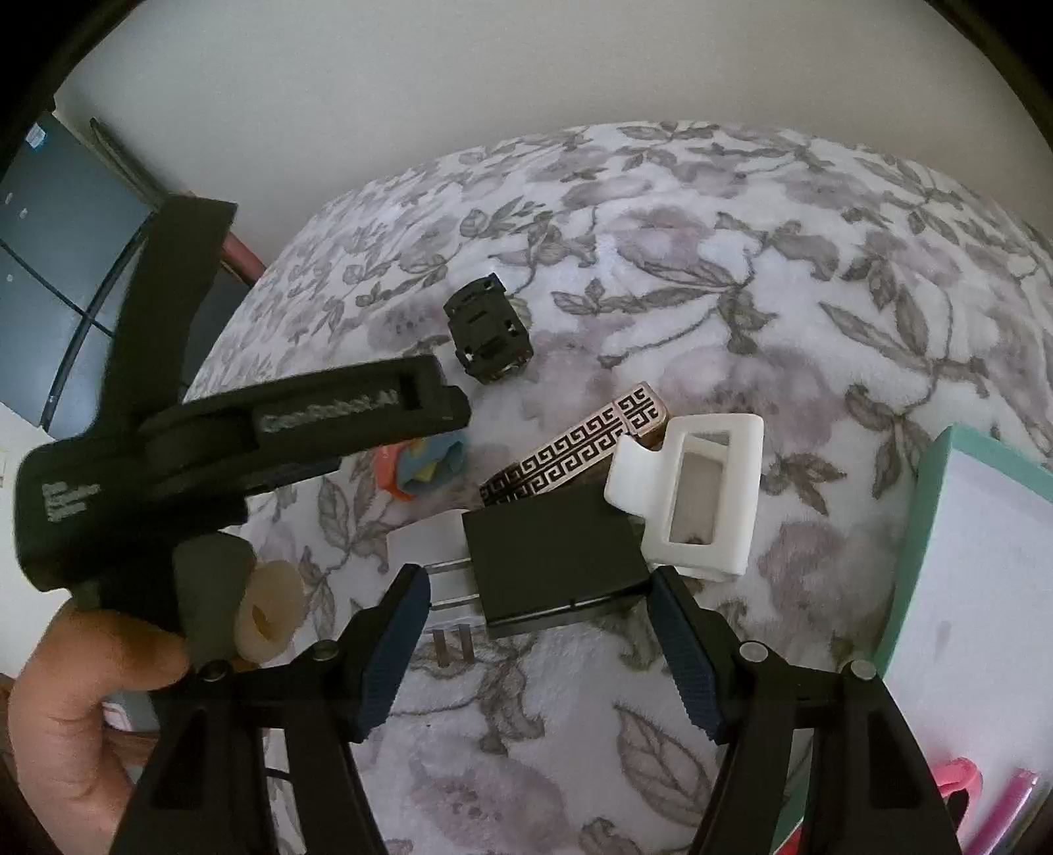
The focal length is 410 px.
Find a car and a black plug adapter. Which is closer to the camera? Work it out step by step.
Car: at (487, 328), depth ~ 18.3 cm
Black plug adapter: at (553, 560), depth ~ 11.8 cm
Compare the depths: 11.8 < 18.3
Closer: black plug adapter
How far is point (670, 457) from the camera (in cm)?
12.8
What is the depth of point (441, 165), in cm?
39.7
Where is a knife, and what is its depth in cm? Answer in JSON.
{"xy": [420, 471], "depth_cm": 17.9}
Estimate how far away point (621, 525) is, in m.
0.124
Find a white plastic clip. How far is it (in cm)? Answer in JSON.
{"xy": [694, 493], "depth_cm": 11.7}
